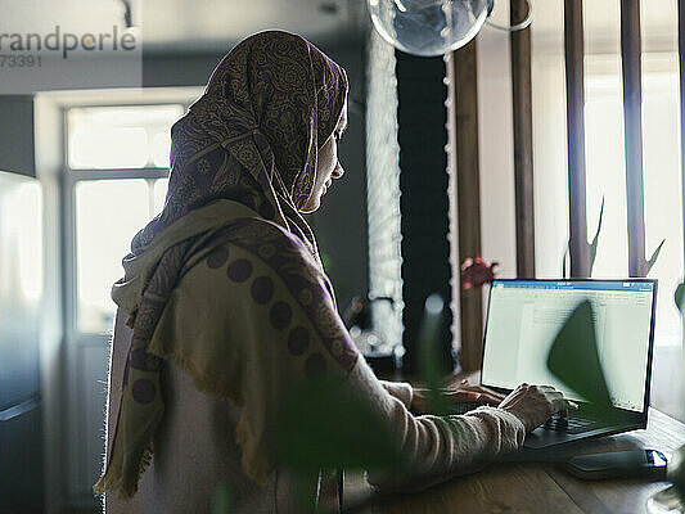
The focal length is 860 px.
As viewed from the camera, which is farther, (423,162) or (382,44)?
(382,44)

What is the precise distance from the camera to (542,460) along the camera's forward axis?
388mm

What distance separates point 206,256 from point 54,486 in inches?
179

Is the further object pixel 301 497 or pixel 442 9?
pixel 442 9

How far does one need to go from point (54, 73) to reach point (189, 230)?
439cm

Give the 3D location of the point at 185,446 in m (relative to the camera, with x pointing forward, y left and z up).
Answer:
(1.11, 0.20, -0.25)

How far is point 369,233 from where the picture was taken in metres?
5.08

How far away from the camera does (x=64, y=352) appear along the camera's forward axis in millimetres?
5280

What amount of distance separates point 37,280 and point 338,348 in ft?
13.5

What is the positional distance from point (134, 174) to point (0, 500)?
6.59ft

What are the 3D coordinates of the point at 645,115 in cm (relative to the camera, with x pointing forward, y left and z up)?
(463, -163, 76)

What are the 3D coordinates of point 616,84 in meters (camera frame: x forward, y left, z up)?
(4.70, -1.49, 0.94)

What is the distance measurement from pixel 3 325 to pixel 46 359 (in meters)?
0.74

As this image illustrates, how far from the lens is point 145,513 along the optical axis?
1.20 metres

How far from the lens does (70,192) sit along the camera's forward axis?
5250 millimetres

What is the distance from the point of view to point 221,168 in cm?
118

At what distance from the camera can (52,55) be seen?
16.6 feet

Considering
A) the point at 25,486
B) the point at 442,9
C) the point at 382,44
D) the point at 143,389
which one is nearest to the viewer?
the point at 143,389

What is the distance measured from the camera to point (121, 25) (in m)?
4.75

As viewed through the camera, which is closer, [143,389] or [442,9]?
[143,389]

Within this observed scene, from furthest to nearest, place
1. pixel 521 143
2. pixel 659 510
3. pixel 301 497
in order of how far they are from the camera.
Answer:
pixel 521 143
pixel 659 510
pixel 301 497

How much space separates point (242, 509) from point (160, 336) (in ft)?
0.84

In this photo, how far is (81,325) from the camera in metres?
5.30
